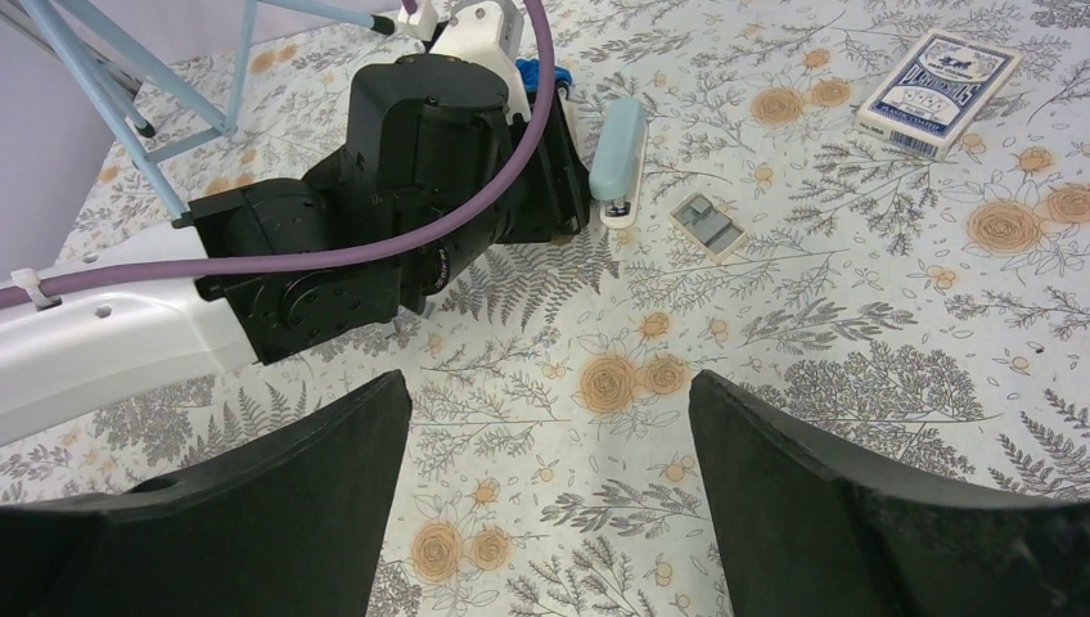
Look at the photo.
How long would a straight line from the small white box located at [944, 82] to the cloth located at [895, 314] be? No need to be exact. 176 mm.
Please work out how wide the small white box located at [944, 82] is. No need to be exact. 93 mm.
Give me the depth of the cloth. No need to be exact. 361 mm.
